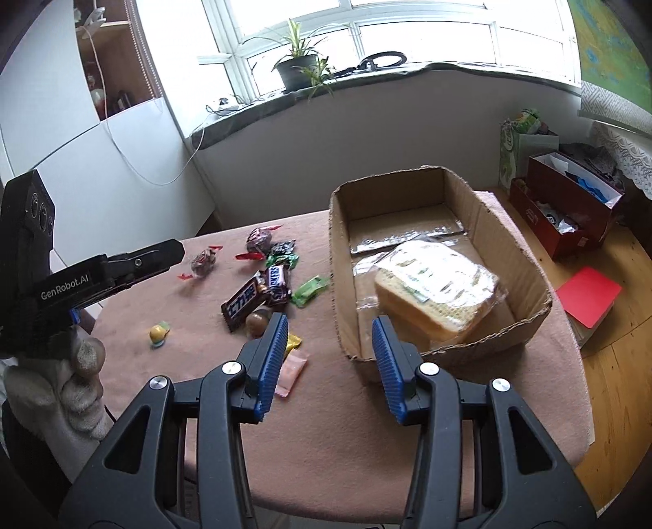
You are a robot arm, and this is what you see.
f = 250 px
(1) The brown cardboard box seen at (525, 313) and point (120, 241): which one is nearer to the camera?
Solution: Closer: the brown cardboard box seen at (525, 313)
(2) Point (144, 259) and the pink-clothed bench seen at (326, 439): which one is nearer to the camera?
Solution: Closer: point (144, 259)
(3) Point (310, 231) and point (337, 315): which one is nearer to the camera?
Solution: Closer: point (337, 315)
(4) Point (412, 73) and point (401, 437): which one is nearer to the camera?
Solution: Closer: point (401, 437)
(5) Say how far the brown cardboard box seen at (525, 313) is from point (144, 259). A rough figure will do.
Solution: Estimated: 30cm.
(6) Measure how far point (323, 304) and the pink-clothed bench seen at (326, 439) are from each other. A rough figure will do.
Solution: Straight line: 15cm.
